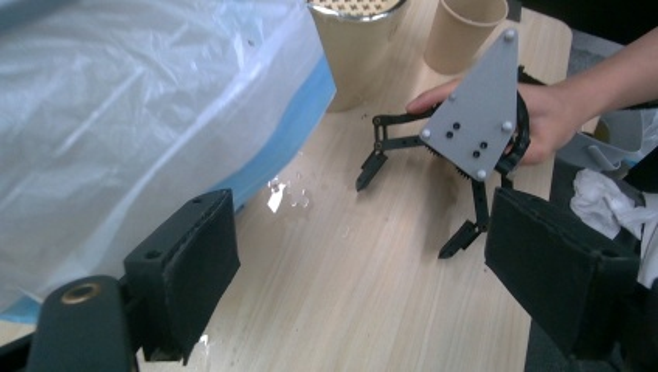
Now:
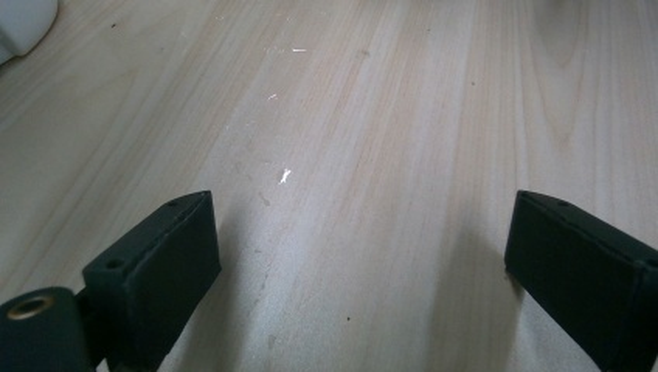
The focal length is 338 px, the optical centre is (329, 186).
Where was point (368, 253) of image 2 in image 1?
[378, 311]
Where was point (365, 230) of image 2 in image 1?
[378, 302]
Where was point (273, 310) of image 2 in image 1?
[345, 327]
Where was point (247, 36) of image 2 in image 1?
[336, 200]
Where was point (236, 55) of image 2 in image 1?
[331, 211]
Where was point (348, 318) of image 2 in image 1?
[369, 333]
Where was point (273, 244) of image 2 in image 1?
[346, 303]
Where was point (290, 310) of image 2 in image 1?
[351, 328]
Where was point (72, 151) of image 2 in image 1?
[267, 253]
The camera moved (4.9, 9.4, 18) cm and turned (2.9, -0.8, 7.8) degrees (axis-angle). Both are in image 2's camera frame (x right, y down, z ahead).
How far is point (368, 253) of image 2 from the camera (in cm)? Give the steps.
In image 1: (378, 311)
Lens distortion: small
Corrected for the turn = (378, 311) rotated by (-2.9, 0.8, -7.8) degrees = (402, 323)
Disparity in y = 323 − 253 = 70 px
Pixels from centre = 323 − 186 = 137 px
Depth = (focal length × move down − pixels from centre × move ahead) ÷ disparity = (338 × 9.4 − 137 × 18) ÷ 70 = (3177.2 − 2466) ÷ 70 = 711.2 ÷ 70 = 10.2 cm
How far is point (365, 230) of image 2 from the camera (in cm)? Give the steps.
In image 1: (378, 302)
Lens distortion: small
Corrected for the turn = (378, 302) rotated by (-2.9, 0.8, -7.8) degrees = (401, 313)
Disparity in y = 313 − 230 = 83 px
Pixels from centre = 313 − 186 = 127 px
Depth = (focal length × move down − pixels from centre × move ahead) ÷ disparity = (338 × 9.4 − 127 × 18) ÷ 83 = (3177.2 − 2286) ÷ 83 = 891.2 ÷ 83 = 10.7 cm
